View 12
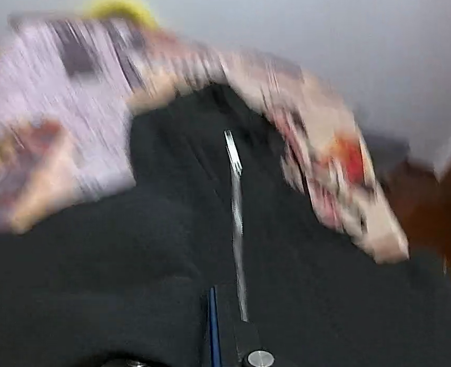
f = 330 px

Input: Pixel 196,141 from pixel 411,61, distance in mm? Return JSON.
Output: {"answer_mm": 1600}
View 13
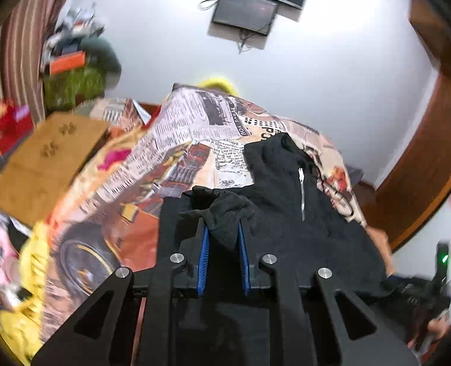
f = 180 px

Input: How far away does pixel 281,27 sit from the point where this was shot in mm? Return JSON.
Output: {"answer_mm": 879}
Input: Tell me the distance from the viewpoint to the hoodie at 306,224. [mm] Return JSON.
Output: {"answer_mm": 333}
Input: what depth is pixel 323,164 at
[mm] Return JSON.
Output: {"answer_mm": 618}
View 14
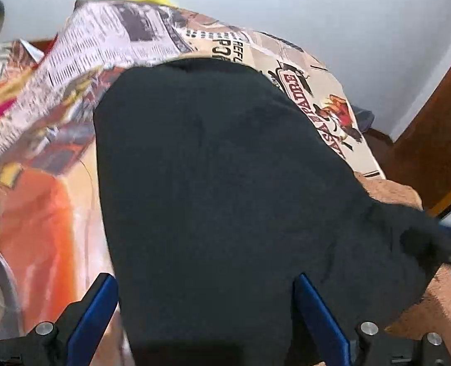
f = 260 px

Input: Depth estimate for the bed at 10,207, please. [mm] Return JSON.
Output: {"answer_mm": 177}
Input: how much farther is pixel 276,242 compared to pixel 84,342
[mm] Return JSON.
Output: {"answer_mm": 73}
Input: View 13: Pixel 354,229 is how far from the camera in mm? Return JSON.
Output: {"answer_mm": 346}
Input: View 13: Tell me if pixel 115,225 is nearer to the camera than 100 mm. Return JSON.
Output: {"answer": false}
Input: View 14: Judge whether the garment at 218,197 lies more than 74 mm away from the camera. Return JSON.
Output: {"answer": true}
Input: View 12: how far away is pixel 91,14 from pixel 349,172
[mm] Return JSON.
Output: {"answer_mm": 1178}
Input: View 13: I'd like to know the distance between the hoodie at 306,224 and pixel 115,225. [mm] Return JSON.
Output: {"answer_mm": 349}
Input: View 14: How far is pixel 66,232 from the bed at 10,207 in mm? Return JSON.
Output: {"answer_mm": 70}
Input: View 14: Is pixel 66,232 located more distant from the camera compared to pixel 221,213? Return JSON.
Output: {"answer": true}
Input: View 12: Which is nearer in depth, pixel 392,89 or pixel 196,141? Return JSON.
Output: {"answer": "pixel 196,141"}
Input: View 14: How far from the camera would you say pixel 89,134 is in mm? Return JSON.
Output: {"answer_mm": 297}
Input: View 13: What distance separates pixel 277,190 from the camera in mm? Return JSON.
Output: {"answer_mm": 354}
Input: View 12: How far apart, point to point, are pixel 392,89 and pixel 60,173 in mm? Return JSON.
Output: {"answer_mm": 1698}
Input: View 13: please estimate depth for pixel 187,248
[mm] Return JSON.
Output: {"answer_mm": 91}
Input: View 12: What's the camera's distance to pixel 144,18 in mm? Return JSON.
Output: {"answer_mm": 1194}
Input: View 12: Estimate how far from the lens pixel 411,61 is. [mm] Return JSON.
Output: {"answer_mm": 1426}
